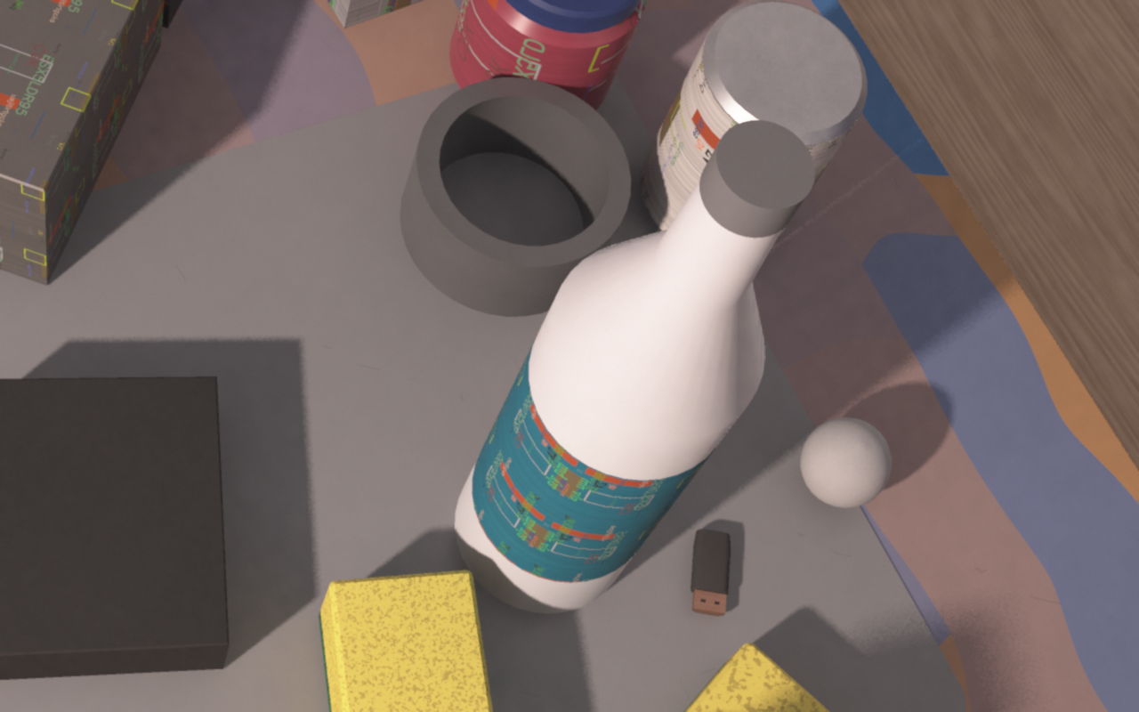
Estimate the distance between the camera and the can seen at <755, 82>. (Unit: metres) A rough figure will do. Number only. -> 0.81
Measured from the camera, is the plug seen at <710, 571> farther than the bottle seen at <630, 384>? -> yes
Please report the distance between the lens and the point at <480, 432>. (Unit: metres) A rough figure will do. Number only. -> 0.83
Which of the two, the point at <594, 194> or the point at <24, 477>, is further from the camera? -> point at <594, 194>
Out of the point at <739, 0> and the point at <816, 136>, which is closer in? -> point at <816, 136>
Estimate the camera's range to the point at <609, 36>. (Unit: metres) A rough figure will do. Number only. -> 0.84
